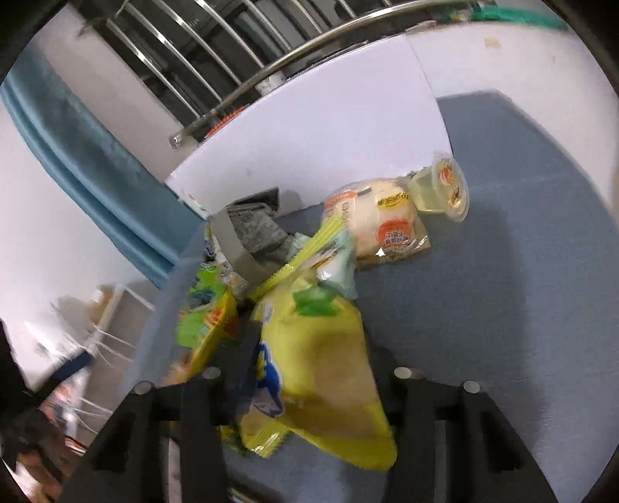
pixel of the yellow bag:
(320, 368)
